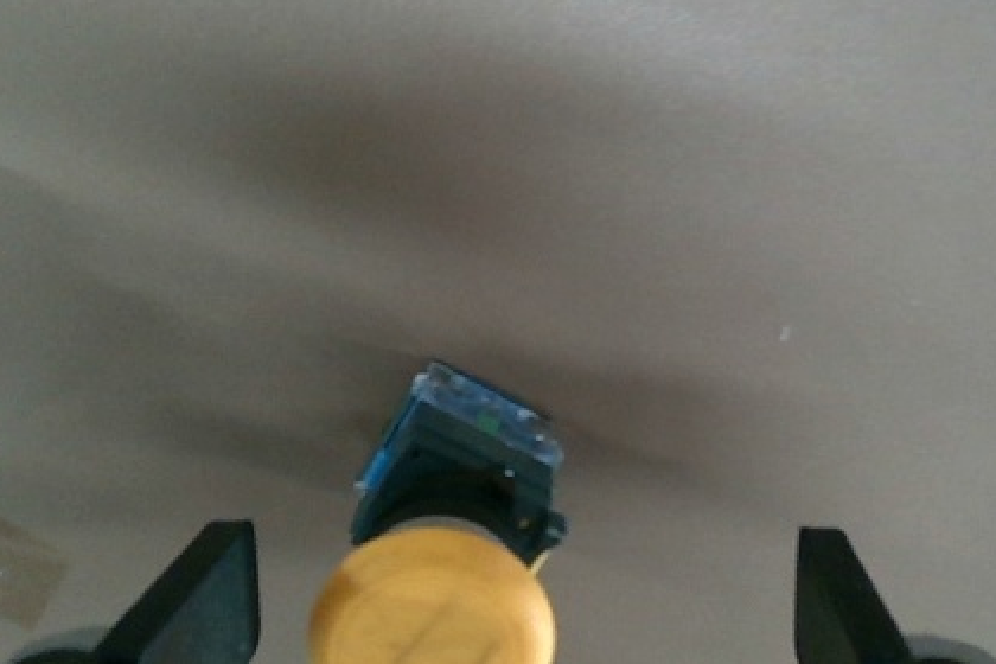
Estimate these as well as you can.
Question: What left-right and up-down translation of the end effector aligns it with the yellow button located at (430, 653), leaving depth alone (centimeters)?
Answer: 1.5 centimeters left, 0.5 centimeters down

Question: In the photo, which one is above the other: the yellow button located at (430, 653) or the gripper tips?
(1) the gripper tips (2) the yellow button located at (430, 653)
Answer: (1)

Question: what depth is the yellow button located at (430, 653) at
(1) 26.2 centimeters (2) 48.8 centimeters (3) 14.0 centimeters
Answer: (3)

